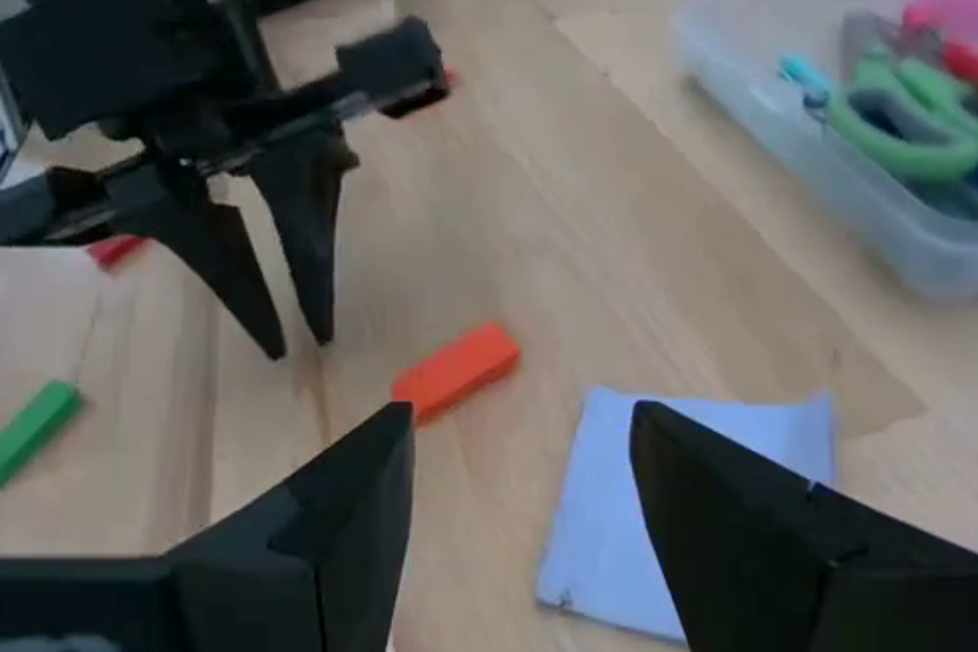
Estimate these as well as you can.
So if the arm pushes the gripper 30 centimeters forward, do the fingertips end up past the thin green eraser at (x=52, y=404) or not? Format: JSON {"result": true}
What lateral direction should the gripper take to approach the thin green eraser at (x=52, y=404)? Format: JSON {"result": "left"}
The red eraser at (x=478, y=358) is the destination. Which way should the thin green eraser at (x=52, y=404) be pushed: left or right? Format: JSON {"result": "right"}
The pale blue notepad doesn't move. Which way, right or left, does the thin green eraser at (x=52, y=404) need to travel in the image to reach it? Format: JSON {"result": "right"}
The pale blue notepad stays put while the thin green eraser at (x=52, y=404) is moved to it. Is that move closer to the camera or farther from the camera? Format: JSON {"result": "closer"}
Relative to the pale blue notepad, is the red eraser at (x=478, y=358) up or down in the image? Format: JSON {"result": "up"}
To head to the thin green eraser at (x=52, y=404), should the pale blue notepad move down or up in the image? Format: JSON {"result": "up"}
